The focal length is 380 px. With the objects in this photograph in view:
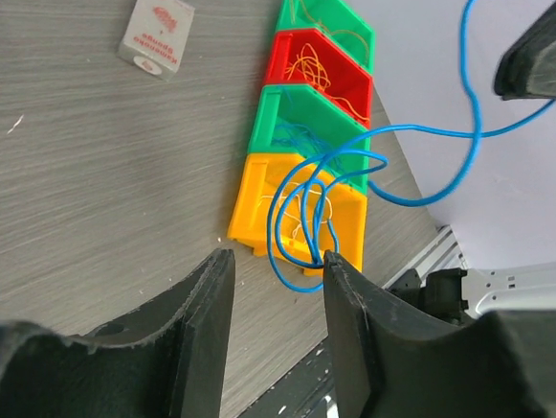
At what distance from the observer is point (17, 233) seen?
0.340 m

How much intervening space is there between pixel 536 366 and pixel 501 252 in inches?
35.65

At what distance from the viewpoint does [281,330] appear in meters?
0.490

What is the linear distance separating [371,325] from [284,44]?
0.582 m

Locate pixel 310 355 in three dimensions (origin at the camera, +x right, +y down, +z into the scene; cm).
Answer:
(4.4, 19.8, 50.7)

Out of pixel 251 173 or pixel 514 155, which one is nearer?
pixel 251 173

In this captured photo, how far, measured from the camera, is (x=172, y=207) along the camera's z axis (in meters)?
0.441

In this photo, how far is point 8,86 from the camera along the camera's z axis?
0.367 metres

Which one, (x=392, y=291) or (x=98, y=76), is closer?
(x=98, y=76)

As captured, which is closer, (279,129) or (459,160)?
(279,129)

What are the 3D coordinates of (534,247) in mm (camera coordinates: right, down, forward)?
(530, 80, 757)

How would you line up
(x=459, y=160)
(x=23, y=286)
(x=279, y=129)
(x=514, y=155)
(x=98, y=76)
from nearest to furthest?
(x=23, y=286) → (x=98, y=76) → (x=279, y=129) → (x=514, y=155) → (x=459, y=160)

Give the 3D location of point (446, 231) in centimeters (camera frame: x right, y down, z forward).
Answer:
(38.0, 5.1, 83.6)

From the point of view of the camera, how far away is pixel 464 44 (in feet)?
2.318

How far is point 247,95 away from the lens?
22.24 inches

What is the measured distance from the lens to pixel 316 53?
1.999 feet

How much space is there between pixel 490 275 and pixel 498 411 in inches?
21.03

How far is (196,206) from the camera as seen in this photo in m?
0.461

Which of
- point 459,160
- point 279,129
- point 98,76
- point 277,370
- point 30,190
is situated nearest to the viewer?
point 30,190

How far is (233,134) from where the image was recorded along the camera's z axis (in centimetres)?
52.7

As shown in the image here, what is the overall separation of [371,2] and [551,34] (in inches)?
32.03

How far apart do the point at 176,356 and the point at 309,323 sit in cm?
47.6

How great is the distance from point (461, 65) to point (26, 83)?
71.8cm
